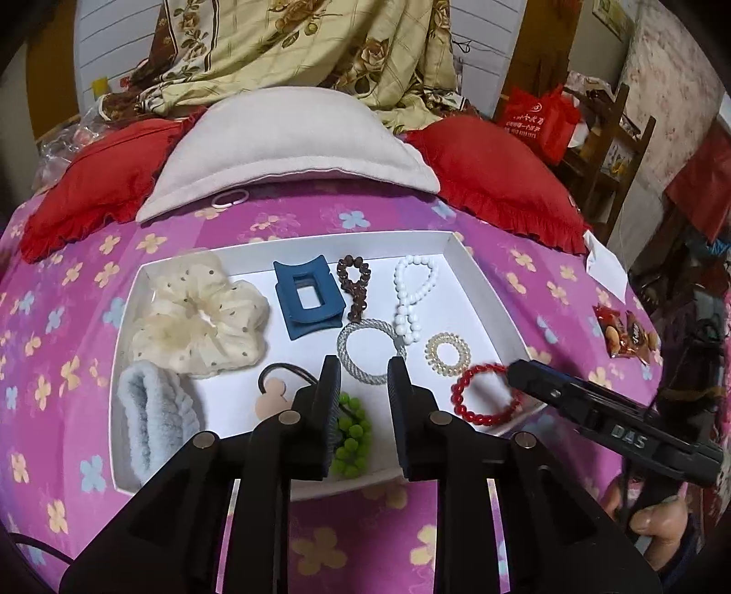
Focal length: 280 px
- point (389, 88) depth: 71.3cm
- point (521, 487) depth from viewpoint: 4.9cm
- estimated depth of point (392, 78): 68.6cm
